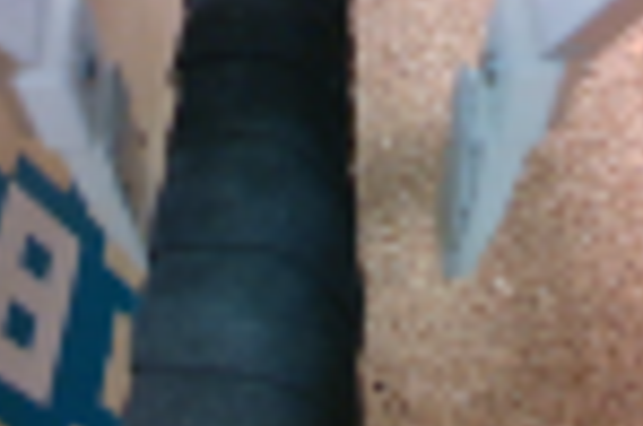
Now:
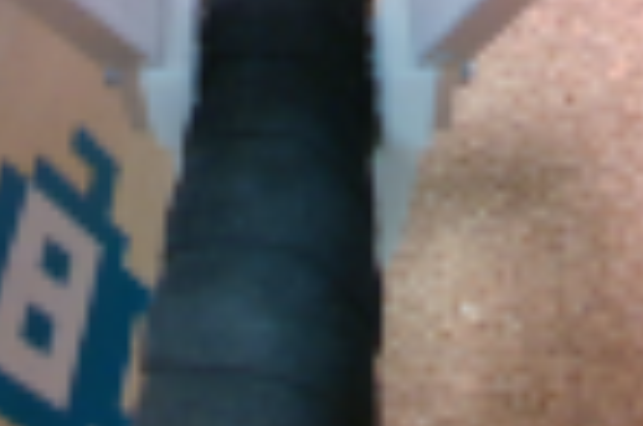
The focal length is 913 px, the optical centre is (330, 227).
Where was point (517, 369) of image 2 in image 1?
[552, 343]
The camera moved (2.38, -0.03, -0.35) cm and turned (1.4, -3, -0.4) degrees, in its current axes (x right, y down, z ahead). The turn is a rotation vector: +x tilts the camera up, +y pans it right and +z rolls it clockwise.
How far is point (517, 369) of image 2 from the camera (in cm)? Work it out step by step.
In image 1: (552, 343)
Lens distortion: small
Without the rotation = (552, 343) rotated by (-1.4, 3, 0.4) degrees = (603, 369)
Disparity in x = 603 − 517 = 86 px
Pixels from centre = 603 − 330 = 273 px
Depth = (focal length × move right − pixels from centre × move ahead) / disparity = (913 × 2.38 − 273 × (-0.35)) / 86 = (2172.94 − (-95.55)) / 86 = 2268.49 / 86 = 26.4 cm
